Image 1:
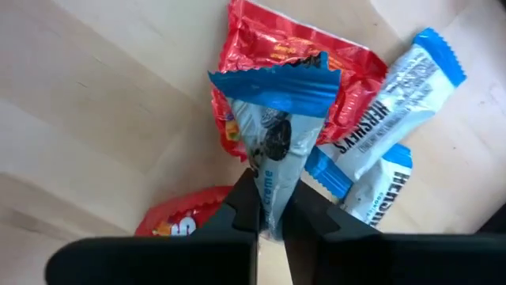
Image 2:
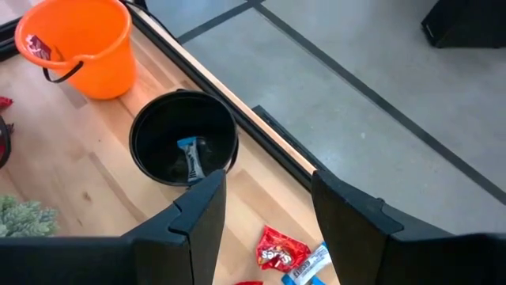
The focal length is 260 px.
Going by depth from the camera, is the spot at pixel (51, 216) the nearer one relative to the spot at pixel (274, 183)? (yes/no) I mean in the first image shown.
No.

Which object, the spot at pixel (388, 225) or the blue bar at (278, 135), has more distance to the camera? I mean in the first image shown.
spot at pixel (388, 225)

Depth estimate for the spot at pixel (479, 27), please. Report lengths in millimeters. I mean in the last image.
1734

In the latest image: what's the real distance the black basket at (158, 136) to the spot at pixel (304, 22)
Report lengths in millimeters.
1817

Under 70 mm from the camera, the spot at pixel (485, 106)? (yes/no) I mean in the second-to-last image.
No.

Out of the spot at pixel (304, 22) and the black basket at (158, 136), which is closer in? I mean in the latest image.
black basket at (158, 136)

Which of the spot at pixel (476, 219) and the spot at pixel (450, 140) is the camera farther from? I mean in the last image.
spot at pixel (450, 140)

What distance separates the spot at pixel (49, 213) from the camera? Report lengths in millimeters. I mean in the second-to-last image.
120

